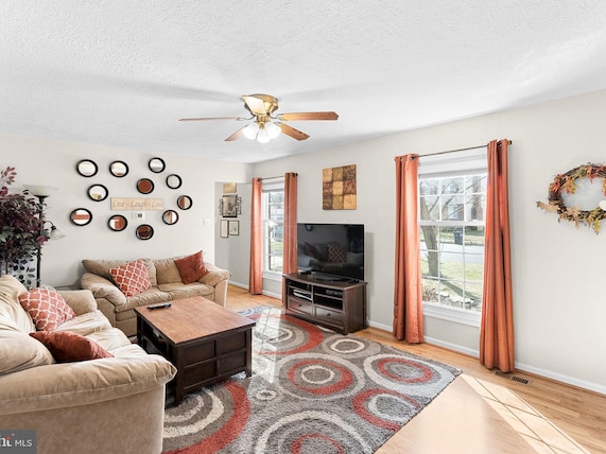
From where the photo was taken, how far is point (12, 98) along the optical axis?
275cm

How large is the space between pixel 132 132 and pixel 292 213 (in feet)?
8.25

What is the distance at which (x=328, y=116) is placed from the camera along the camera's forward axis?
7.91 feet

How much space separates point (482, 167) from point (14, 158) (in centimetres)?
539

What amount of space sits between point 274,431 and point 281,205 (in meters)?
4.10

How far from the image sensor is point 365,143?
426 centimetres

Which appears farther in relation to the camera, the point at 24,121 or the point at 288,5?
the point at 24,121

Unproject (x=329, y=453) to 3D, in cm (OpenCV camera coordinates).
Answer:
(16, 135, 196)

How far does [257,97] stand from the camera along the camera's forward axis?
2613 millimetres

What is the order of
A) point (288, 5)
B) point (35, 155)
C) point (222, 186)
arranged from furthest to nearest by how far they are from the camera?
point (222, 186) > point (35, 155) > point (288, 5)

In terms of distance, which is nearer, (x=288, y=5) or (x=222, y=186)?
(x=288, y=5)

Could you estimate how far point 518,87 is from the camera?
2542mm

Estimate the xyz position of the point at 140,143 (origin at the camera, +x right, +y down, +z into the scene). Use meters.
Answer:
(-2.21, -1.13, 4.47)

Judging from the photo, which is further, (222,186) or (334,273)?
(222,186)

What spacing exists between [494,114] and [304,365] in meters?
3.01

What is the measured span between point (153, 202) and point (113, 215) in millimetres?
591

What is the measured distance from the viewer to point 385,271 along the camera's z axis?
4072 millimetres

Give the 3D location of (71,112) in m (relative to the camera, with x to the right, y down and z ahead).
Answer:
(-2.22, -1.10, 3.15)

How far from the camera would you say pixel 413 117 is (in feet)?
10.8

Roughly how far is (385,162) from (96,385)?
3.55m

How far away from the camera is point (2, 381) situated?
4.74ft

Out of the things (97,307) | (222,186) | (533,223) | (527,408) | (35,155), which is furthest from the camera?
(222,186)

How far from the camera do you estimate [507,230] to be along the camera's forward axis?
9.85ft
